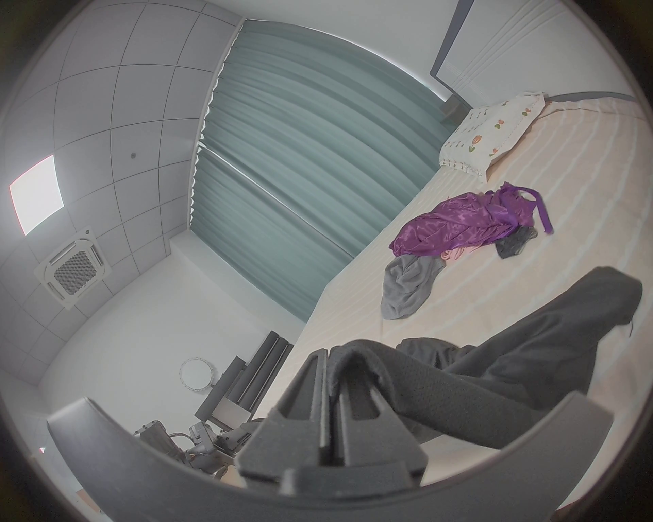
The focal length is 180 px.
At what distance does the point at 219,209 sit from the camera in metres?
2.246

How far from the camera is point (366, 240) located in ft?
5.850

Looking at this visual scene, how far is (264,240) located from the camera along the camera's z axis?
225.1cm

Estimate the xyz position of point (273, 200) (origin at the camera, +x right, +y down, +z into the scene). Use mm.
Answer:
(-596, -690, 1891)

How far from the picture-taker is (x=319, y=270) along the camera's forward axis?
7.239 ft

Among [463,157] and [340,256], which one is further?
[340,256]

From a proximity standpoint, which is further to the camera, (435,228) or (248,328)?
(248,328)

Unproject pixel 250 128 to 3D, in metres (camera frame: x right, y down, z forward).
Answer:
(-0.795, -1.402, 1.494)

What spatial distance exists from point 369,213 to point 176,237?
319.4 cm

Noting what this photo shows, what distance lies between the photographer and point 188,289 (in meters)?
2.471

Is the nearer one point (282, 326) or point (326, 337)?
point (326, 337)

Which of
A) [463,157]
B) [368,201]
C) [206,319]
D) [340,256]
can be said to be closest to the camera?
[463,157]

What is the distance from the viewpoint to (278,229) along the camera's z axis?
208.6cm

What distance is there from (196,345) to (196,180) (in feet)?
8.085

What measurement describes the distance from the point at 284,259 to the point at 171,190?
76.88 inches

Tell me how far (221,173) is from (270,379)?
9.303ft

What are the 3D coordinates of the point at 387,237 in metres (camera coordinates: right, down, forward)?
(0.406, -0.160, 1.124)

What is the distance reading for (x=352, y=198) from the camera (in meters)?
1.602

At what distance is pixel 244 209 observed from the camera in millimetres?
2094

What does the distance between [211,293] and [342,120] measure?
3064 millimetres

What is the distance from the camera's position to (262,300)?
2.784 metres

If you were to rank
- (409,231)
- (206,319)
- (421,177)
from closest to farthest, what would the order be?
(409,231)
(421,177)
(206,319)

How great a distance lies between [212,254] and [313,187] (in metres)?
2.245
